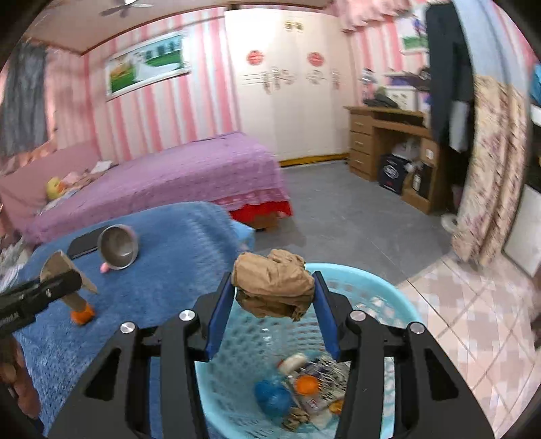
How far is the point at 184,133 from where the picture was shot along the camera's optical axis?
2.547 meters

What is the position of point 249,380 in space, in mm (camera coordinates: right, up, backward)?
(-37, -263, -273)

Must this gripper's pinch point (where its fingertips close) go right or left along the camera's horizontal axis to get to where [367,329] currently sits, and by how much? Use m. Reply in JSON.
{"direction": "right", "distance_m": 0.034}

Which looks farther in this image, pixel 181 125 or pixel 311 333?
pixel 181 125

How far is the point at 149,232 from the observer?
39.4cm

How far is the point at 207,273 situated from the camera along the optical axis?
1.068ft

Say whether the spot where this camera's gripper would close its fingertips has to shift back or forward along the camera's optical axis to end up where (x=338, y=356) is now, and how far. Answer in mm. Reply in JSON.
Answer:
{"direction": "back", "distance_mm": 69}

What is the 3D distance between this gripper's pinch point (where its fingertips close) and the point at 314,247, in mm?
1013

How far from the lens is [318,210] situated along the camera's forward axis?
4.803ft

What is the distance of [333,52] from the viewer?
1930 mm

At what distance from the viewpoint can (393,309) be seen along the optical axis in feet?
0.689

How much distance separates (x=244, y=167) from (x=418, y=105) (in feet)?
5.309

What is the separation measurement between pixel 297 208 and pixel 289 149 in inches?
46.66

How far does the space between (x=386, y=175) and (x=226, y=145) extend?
4.598 feet

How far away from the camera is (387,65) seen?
154.7 centimetres

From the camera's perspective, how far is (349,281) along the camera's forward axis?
0.263 m

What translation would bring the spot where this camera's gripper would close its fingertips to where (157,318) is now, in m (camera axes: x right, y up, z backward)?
(-0.145, -0.085, -0.086)

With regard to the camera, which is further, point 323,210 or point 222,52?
point 222,52

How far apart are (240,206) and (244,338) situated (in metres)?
0.878

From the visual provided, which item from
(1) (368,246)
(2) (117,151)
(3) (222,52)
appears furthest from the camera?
(2) (117,151)

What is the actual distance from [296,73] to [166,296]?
8.500 ft

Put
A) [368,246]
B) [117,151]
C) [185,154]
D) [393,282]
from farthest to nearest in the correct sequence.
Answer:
1. [117,151]
2. [185,154]
3. [368,246]
4. [393,282]

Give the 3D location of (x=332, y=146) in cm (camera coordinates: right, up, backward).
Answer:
(80.7, 99.7, -252.0)

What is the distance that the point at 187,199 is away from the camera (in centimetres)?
101.6

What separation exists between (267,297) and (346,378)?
307 mm

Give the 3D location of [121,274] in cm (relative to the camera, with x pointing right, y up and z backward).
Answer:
(-26.2, -9.2, -28.9)

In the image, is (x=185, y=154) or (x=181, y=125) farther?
(x=181, y=125)
